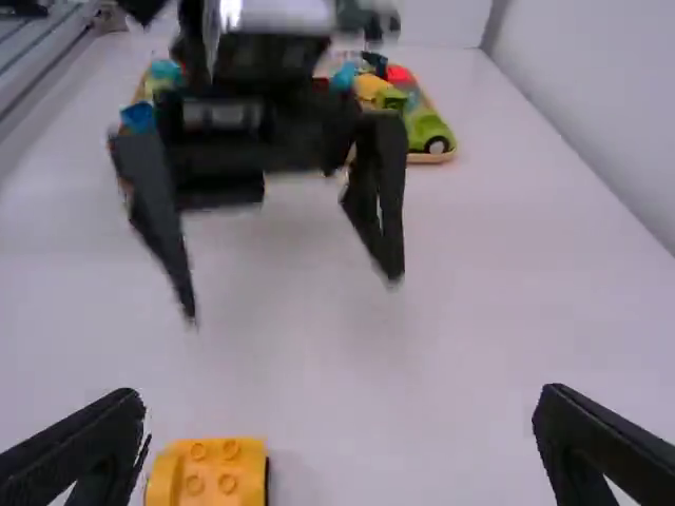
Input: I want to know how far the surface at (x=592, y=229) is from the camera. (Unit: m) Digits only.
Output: 0.414
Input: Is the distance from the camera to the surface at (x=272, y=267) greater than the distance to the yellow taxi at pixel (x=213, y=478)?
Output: Yes.
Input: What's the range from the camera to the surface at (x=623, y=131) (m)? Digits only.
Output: 0.483
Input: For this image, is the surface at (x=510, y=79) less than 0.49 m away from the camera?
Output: No.
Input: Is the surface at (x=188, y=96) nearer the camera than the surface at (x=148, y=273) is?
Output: Yes.
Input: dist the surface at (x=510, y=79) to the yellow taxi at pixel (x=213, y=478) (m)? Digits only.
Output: 0.756
